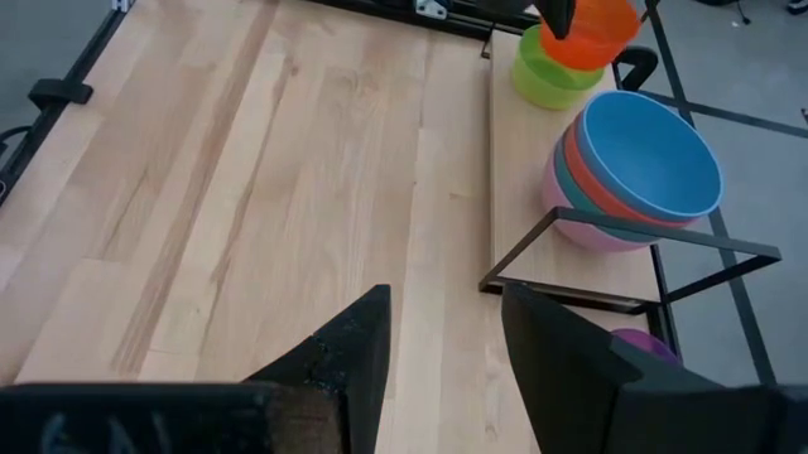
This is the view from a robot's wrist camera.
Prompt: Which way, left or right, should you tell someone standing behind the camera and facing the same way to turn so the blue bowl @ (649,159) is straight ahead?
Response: Right.

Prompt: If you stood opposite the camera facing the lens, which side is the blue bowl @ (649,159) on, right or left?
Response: Left.

